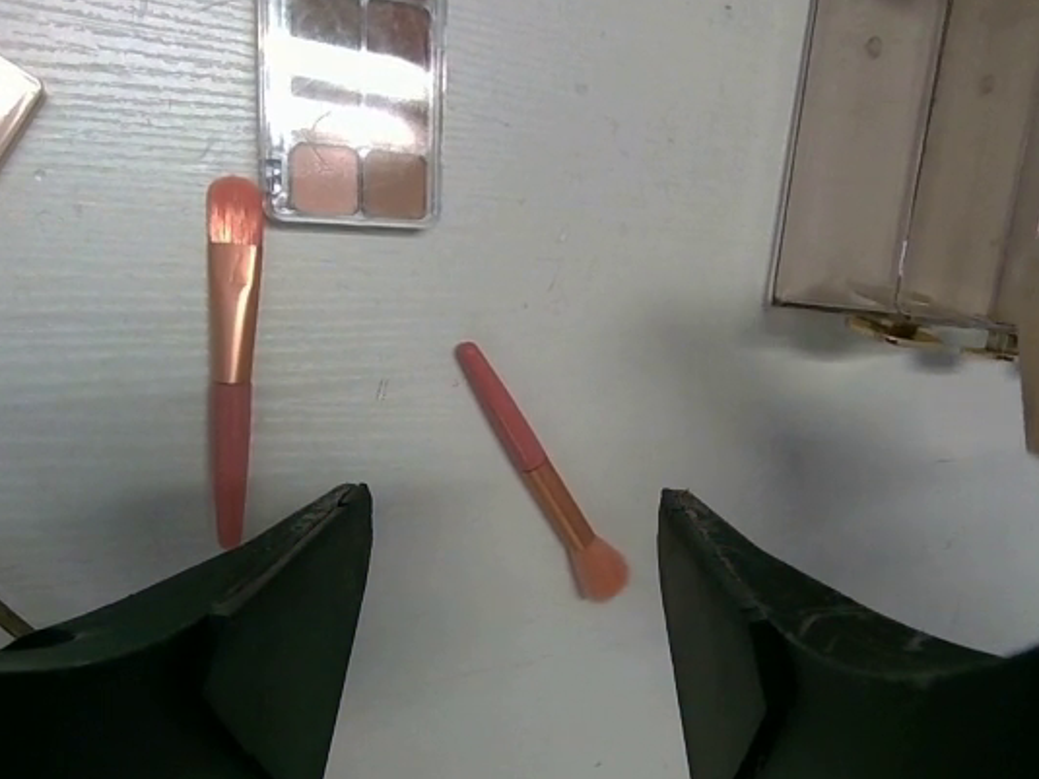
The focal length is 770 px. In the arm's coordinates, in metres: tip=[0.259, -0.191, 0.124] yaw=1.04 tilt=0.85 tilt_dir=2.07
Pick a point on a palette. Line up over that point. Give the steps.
Palette: at (352, 12)
Going straight down, the gripper lands at: (350, 414)
Error right in the picture ~ 0.004 m
Error up in the picture ~ 0.118 m
Picture right, in the arm's axes = (cos(yaw), sin(yaw)) = (cos(1.04), sin(1.04)) = (0.506, 0.862)
Picture up, in the arm's axes = (-sin(yaw), cos(yaw)) = (-0.862, 0.506)
Move = error right * picture right + error up * picture up = 0.004 * (0.506, 0.862) + 0.118 * (-0.862, 0.506) = (-0.100, 0.063) m
Goal = tip + move = (0.259, -0.191) + (-0.100, 0.063) = (0.159, -0.128) m
Length of the move = sqrt((-0.100)**2 + 0.063**2) = 0.118 m
Lined up before the move (within 0.02 m)? 0.118 >= 0.02, so no
